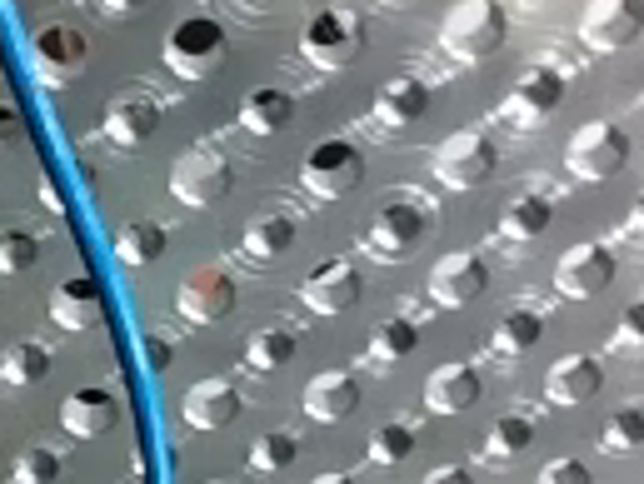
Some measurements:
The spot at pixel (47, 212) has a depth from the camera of 23 centimeters.
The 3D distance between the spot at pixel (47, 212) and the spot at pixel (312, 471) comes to 6 centimeters.
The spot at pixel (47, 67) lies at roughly 22 centimeters from the camera.
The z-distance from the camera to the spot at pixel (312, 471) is 25 centimeters.
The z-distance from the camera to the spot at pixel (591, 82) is 23 centimeters.
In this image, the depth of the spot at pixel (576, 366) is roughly 26 centimeters.
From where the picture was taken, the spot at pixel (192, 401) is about 25 centimeters away.
